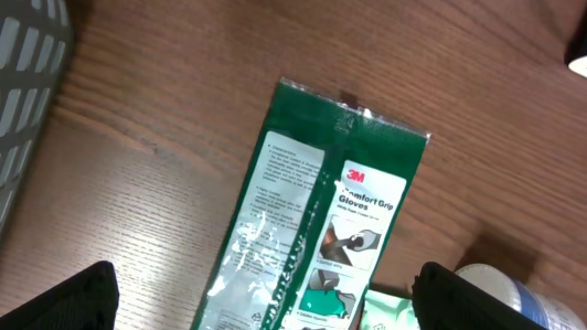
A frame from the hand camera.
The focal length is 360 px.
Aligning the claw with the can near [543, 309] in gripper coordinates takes 22 centimetres to the right and 17 centimetres down.
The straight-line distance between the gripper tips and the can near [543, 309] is 31 centimetres.
